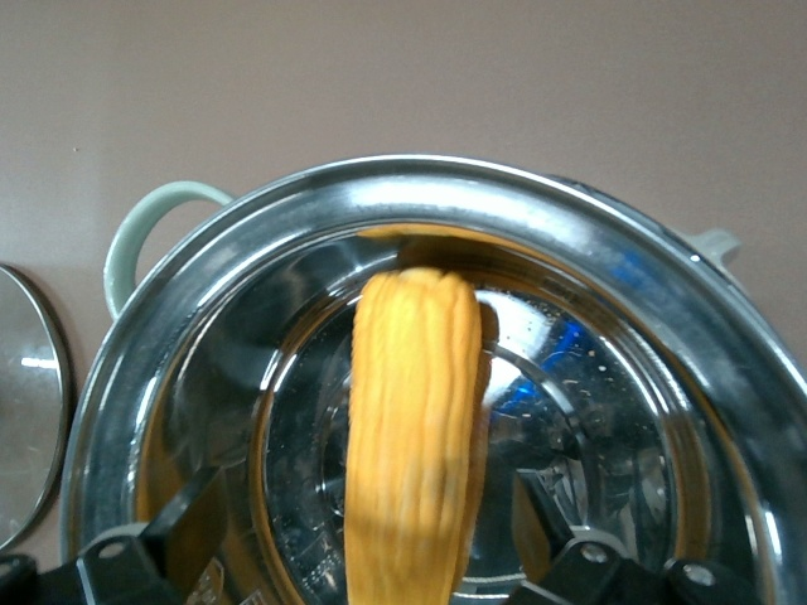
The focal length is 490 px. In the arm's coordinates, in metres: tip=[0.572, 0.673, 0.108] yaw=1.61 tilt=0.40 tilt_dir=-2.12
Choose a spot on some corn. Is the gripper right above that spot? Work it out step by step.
Corn: pixel (416, 448)
Where the gripper would land: (387, 473)
Gap right in the picture ≈ 0.011 m
Gap up in the picture ≈ 0.010 m
Picture right, in the arm's axes = (cos(yaw), sin(yaw)) = (cos(1.61), sin(1.61)) = (-0.039, 0.999)
Picture up, in the arm's axes = (-sin(yaw), cos(yaw)) = (-0.999, -0.039)
Move = gap right × picture right + gap up × picture up = 0.011 × (-0.039, 0.999) + 0.010 × (-0.999, -0.039) = (-0.010, 0.011) m
New position = tip + move = (0.572, 0.673) + (-0.010, 0.011) = (0.562, 0.684) m
Length of the move = √((-0.010)² + 0.011²) = 0.015 m
Lined up (within 0.02 m)? 0.015 < 0.02, so yes
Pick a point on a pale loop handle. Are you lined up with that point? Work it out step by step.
Pale loop handle: pixel (146, 213)
Where the gripper would land: (387, 473)
Gap right in the picture ≈ -0.089 m
Gap up in the picture ≈ 0.100 m
Picture right, in the arm's axes = (cos(yaw), sin(yaw)) = (cos(1.61), sin(1.61)) = (-0.039, 0.999)
Picture up, in the arm's axes = (-sin(yaw), cos(yaw)) = (-0.999, -0.039)
Move = gap right × picture right + gap up × picture up = -0.089 × (-0.039, 0.999) + 0.100 × (-0.999, -0.039) = (-0.096, -0.093) m
New position = tip + move = (0.572, 0.673) + (-0.096, -0.093) = (0.476, 0.580) m
Length of the move = √((-0.096)² + (-0.093)²) = 0.134 m
Lined up (within 0.02 m)? 0.134 ≥ 0.02, so no
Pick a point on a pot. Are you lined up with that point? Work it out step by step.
Pot: pixel (646, 390)
Where the gripper would land: (387, 473)
Gap right in the picture ≈ 0.090 m
Gap up in the picture ≈ 0.027 m
Picture right, in the arm's axes = (cos(yaw), sin(yaw)) = (cos(1.61), sin(1.61)) = (-0.039, 0.999)
Picture up, in the arm's axes = (-sin(yaw), cos(yaw)) = (-0.999, -0.039)
Move = gap right × picture right + gap up × picture up = 0.090 × (-0.039, 0.999) + 0.027 × (-0.999, -0.039) = (-0.030, 0.089) m
New position = tip + move = (0.572, 0.673) + (-0.030, 0.089) = (0.542, 0.762) m
Length of the move = √((-0.030)² + 0.089²) = 0.094 m
Lined up (within 0.02 m)? 0.094 ≥ 0.02, so no
